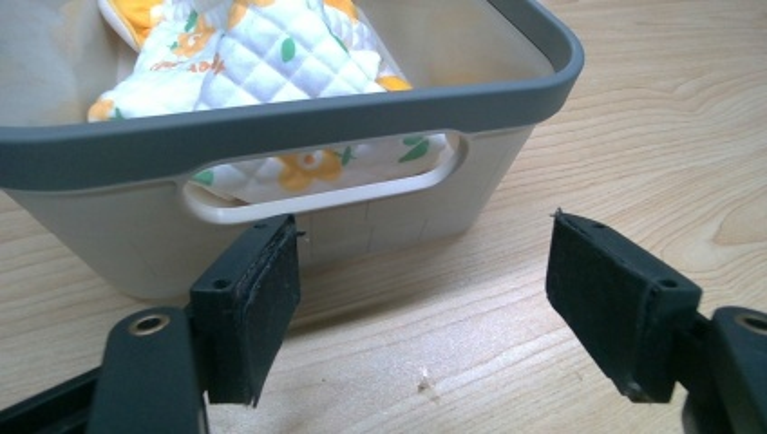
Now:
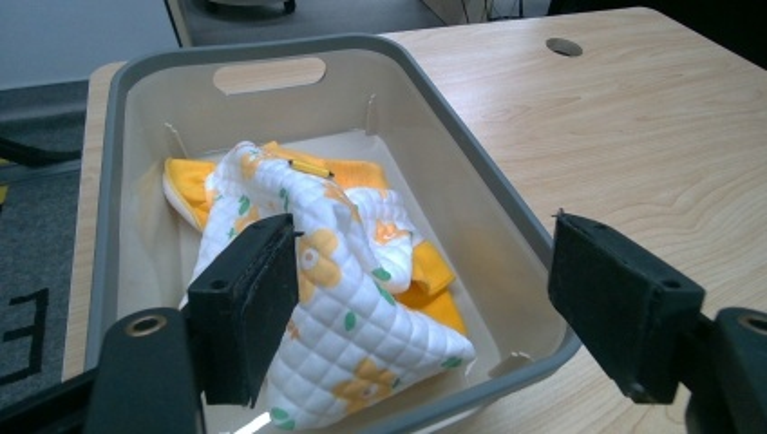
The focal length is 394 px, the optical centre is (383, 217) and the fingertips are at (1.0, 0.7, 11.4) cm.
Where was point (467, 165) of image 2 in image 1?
out of view
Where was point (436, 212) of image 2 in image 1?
[411, 53]
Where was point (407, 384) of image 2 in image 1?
[362, 166]
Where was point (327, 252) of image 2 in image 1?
out of view
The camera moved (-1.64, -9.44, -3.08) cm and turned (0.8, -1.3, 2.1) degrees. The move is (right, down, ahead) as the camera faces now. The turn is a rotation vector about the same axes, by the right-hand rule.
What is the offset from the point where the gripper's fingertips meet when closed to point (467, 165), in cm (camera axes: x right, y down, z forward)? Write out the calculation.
In image 1: out of view, so can't triangulate
Estimated depth ≈ 23.5 cm
Right of the camera = (x − centre x) × depth ÷ focal length = (467 − 383) × 23.5 ÷ 394 = 5.0 cm
Down from the camera = (y − centre y) × depth ÷ focal length = (165 − 217) × 23.5 ÷ 394 = -3.1 cm
Offset = (right, down, depth) − fingertips = (5.0, -3.1, 23.5) − (1.0, 0.7, 11.4) = (4.0, -3.8, 12.1) cm
Is that point where the fingertips would close? no
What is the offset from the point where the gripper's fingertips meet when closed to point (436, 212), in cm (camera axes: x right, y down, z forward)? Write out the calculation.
In image 1: (411, 53)
Lens distortion: small
Corrected for the turn = (411, 53) rotated by (-0.8, 1.3, -2.1) degrees = (414, 58)
Disparity in y = 58 − 212 = -154 px
Pixels from centre = 58 − 217 = -159 px
Depth = (focal length × move down − pixels from centre × move ahead) ÷ disparity = (394 × (-9.44) − (-159) × (-3.08)) ÷ (-154) = (-3719.36 − 489.72) ÷ (-154) = -4209.08 ÷ (-154) = 27.3 cm
Right of the camera = (x − centre x) × depth ÷ focal length = (436 − 383) × 27.3 ÷ 394 = 3.7 cm
Down from the camera = (y − centre y) × depth ÷ focal length = (212 − 217) × 27.3 ÷ 394 = -0.3 cm
Offset = (right, down, depth) − fingertips = (3.7, -0.3, 27.3) − (1.0, 0.7, 11.4) = (2.7, -1.0, 15.9) cm
Is that point where the fingertips would close? no
